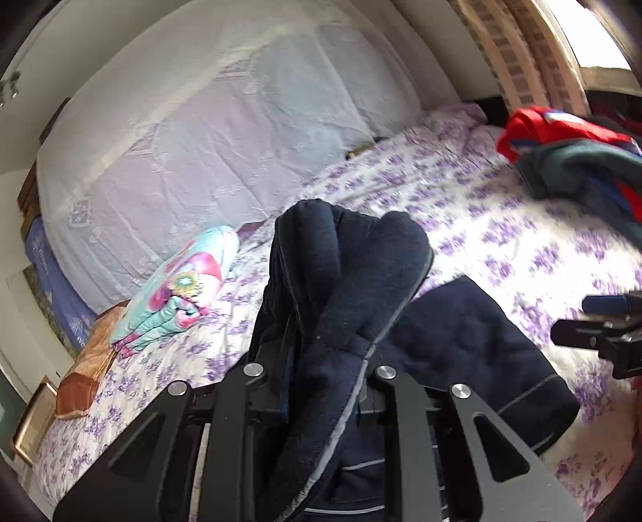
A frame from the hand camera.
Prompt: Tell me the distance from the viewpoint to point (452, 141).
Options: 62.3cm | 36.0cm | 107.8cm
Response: 62.3cm

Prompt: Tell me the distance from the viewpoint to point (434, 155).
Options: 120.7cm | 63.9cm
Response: 63.9cm

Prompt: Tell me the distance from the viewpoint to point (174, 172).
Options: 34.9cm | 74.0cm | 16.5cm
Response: 74.0cm

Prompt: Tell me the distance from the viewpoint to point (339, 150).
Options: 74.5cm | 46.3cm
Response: 74.5cm

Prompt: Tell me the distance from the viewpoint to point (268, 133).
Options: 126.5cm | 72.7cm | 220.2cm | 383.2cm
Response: 72.7cm

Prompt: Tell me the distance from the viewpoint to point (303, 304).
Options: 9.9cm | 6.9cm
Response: 9.9cm

